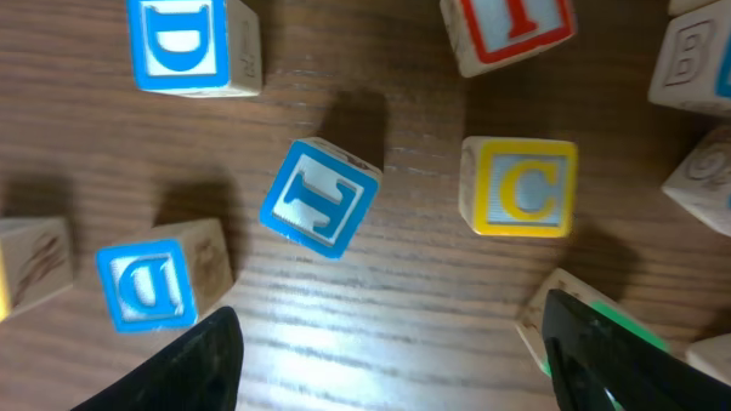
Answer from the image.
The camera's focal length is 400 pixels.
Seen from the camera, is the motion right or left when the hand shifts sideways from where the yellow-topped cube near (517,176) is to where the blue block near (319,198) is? left
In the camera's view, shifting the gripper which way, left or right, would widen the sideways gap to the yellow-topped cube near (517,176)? left
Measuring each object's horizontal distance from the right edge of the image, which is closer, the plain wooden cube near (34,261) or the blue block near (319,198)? the blue block
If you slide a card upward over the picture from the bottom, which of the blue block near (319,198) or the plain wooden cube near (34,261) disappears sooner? the plain wooden cube
